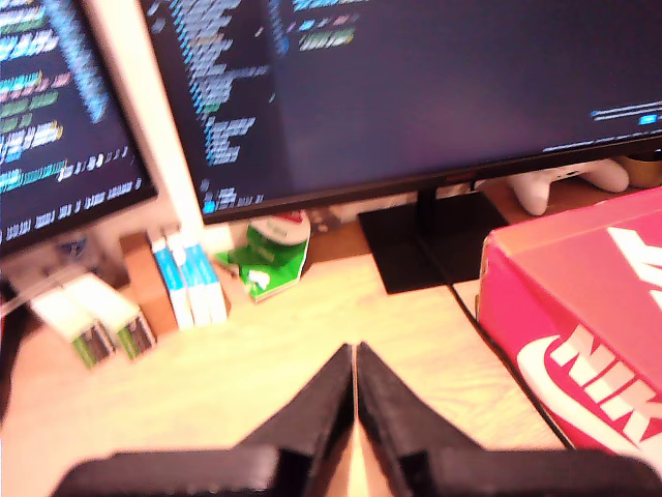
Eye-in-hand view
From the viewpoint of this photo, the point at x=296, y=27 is 40.3 cm away.
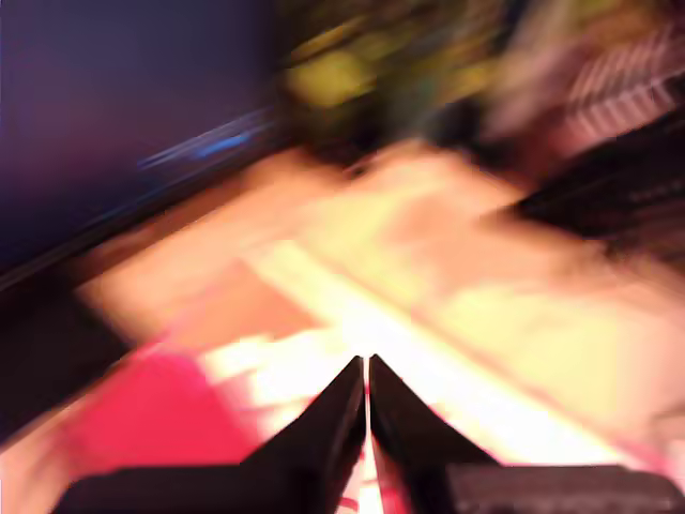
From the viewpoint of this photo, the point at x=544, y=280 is 62.7 cm away.
